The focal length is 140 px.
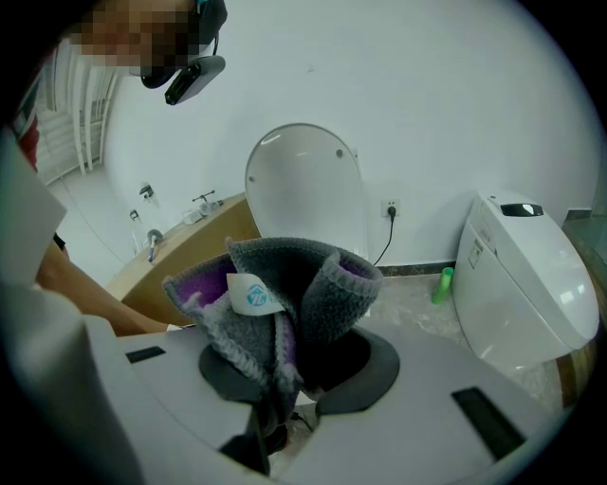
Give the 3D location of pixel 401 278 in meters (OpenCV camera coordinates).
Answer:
(0.567, 0.229, 0.717)

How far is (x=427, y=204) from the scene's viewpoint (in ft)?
1.601

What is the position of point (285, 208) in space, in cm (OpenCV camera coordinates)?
(-5.9, -9.7, 44.3)

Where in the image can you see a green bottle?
(442, 284)

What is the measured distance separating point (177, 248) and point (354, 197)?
0.496 m

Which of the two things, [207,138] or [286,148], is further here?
[207,138]

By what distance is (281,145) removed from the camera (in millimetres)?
337

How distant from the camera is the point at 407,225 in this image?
57.0 cm

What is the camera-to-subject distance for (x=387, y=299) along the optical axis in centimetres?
66.2

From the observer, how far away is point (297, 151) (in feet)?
1.115

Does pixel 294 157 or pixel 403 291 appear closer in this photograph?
pixel 294 157

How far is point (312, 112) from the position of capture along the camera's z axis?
1.398 ft

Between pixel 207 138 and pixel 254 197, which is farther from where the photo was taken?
pixel 207 138

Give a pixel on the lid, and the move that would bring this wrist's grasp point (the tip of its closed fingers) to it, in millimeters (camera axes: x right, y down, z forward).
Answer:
[304,185], offset (11, -206, 282)

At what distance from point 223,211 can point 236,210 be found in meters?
0.058

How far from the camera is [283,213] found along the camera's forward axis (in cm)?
45.2

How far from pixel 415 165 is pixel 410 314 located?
0.668 metres

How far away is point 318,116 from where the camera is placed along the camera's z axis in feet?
1.417

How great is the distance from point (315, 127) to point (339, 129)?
0.222 metres
